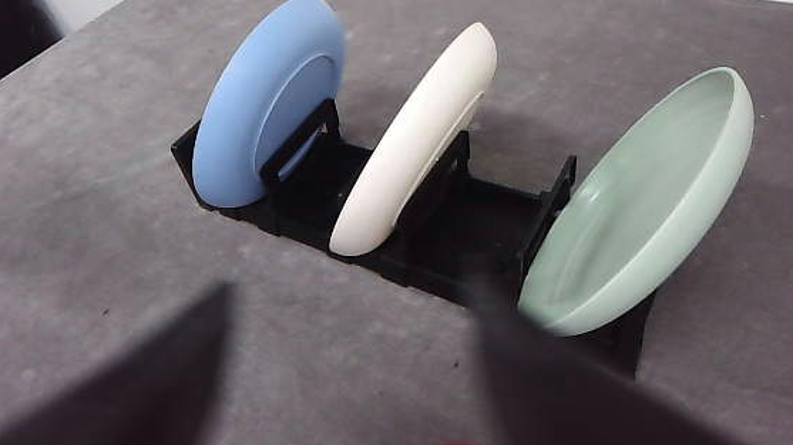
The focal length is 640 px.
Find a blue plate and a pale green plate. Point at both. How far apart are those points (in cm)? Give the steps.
Blue plate: at (285, 68), depth ≈ 48.7 cm
Pale green plate: at (655, 194), depth ≈ 43.2 cm
Difference across the image ≈ 26.9 cm
Depth difference = 48.7 - 43.2 = 5.5 cm
Straight-line distance = √(difference across the image² + depth difference²) = √(26.9² + 5.5²) = 27.5 cm
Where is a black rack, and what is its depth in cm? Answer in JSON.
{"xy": [466, 226], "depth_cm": 52.9}
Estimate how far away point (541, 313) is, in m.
0.416
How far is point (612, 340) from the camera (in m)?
0.405
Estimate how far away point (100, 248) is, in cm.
60.7
